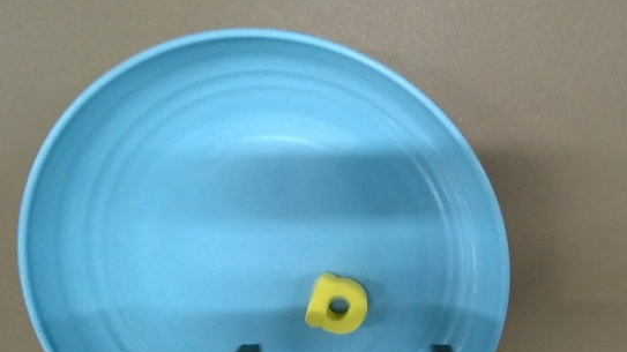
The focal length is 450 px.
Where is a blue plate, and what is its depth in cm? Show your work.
Pixel: (234, 165)
Edges: (35, 164), (500, 331)
Apparent span = sqrt((500 - 35)^2 + (331 - 164)^2) = 494 px
Real span ≈ 19.2 cm
Depth = focal length * real span / apparent span = 450 * 19.2 / 494 = 17.5 cm
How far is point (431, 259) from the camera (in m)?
0.19
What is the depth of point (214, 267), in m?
0.20
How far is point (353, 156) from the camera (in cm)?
18.7
